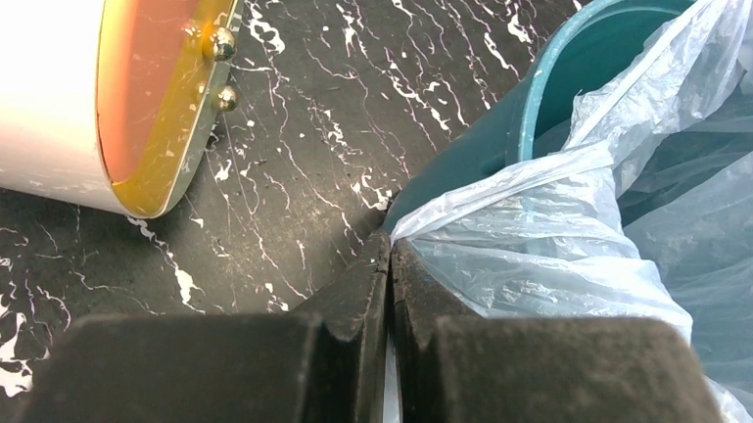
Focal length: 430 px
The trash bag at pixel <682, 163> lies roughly 8.5 in from the fingertips.
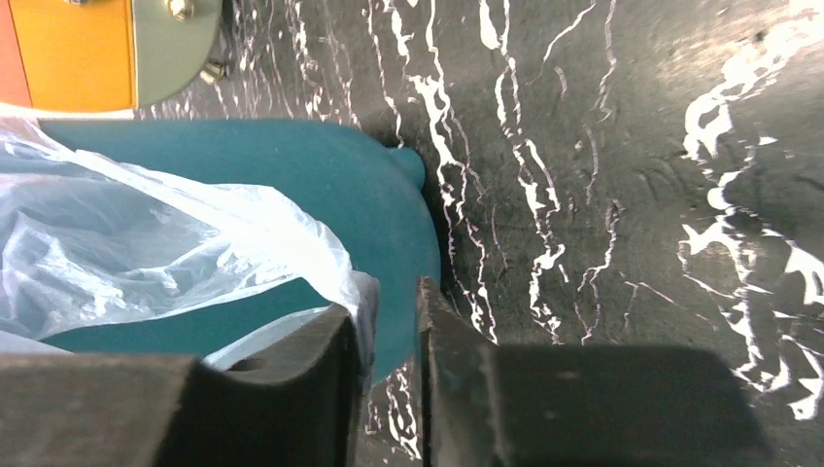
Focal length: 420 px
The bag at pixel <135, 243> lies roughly 4.2 in from the fingertips.
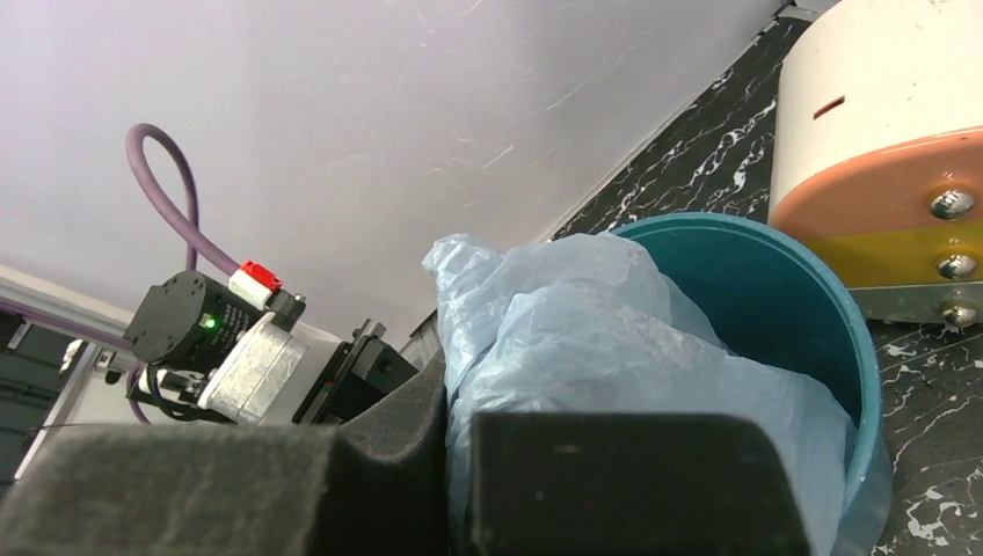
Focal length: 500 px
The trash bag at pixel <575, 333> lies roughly 2.3 in from the fingertips.
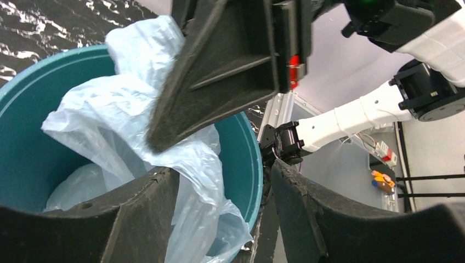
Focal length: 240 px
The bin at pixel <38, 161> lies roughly 9.3 in from the fingertips.
